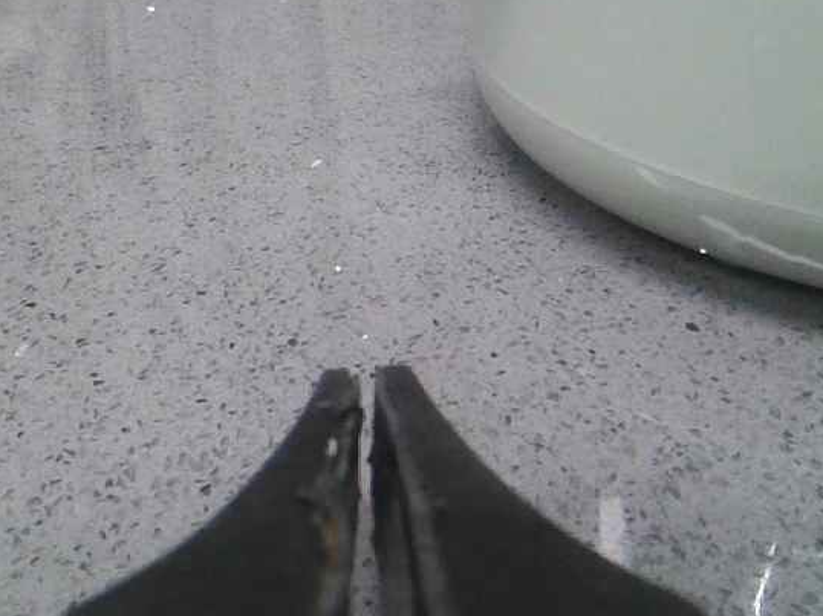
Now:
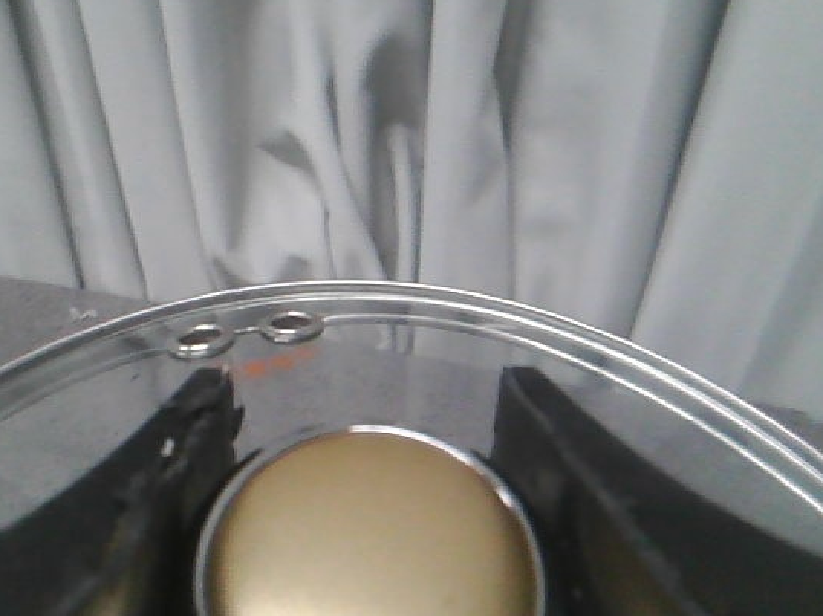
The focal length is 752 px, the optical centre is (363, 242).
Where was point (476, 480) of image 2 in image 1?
moved
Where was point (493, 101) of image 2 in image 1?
out of view
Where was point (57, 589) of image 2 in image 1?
on the gripper
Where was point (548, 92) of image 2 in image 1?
out of view
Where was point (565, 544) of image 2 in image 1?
on the gripper
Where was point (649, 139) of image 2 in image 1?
out of view
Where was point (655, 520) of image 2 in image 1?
on the gripper
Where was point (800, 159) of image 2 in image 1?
out of view
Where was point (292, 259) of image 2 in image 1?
out of view
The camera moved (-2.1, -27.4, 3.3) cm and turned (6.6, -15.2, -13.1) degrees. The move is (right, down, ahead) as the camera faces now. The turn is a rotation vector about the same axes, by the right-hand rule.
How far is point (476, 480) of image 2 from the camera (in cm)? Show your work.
Match in image 1: it moved, so can't triangulate
Depth ≈ 9.4 cm
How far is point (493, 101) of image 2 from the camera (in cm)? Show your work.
Match in image 1: out of view, so can't triangulate
Depth ≈ 49.3 cm
